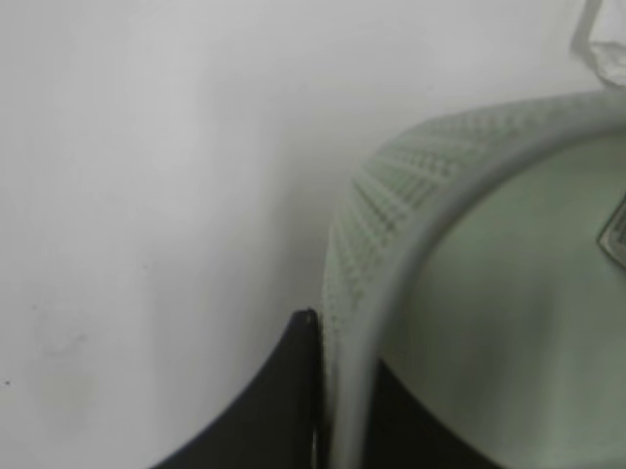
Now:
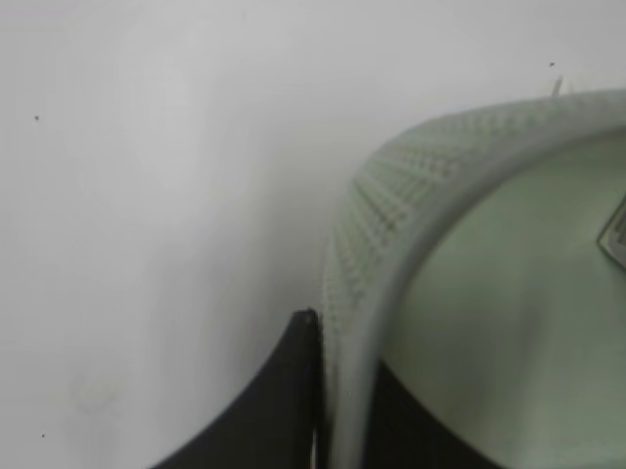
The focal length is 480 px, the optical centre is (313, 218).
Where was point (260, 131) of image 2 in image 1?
[233, 28]
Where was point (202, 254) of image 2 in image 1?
[173, 185]
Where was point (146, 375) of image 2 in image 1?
[117, 329]
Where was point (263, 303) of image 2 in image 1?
[249, 243]
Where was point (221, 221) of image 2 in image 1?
[193, 144]
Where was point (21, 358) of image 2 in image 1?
out of view
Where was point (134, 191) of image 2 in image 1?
[84, 109]
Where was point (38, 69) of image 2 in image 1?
out of view
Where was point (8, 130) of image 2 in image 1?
out of view
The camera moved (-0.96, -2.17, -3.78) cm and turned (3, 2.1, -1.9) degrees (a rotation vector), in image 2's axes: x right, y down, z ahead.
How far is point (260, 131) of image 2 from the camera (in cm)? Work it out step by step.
Same point in image 1: (233, 28)
Lens distortion: small
With the camera's turn undone = (233, 28) rotated by (-3, -2.1, 1.9) degrees = (222, 53)
Shift in y = 53 - 131 = -78 px
Pixels from centre = 53 - 218 = -165 px
Depth = (focal length * move down - pixels from centre * move ahead) / shift = (480 * (-2.17) - (-165) * (-3.78)) / (-78) = (-1041.6 - 623.7) / (-78) = -1665.3 / (-78) = 21.3 cm
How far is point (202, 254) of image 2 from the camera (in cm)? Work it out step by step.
Same point in image 1: (173, 185)
Lens distortion: small
With the camera's turn undone = (173, 185) rotated by (-3, -2.1, 1.9) degrees = (155, 205)
Shift in y = 205 - 254 = -49 px
Pixels from centre = 205 - 218 = -13 px
Depth = (focal length * move down - pixels from centre * move ahead) / shift = (480 * (-2.17) - (-13) * (-3.78)) / (-49) = (-1041.6 - 49.14) / (-49) = -1090.74 / (-49) = 22.3 cm
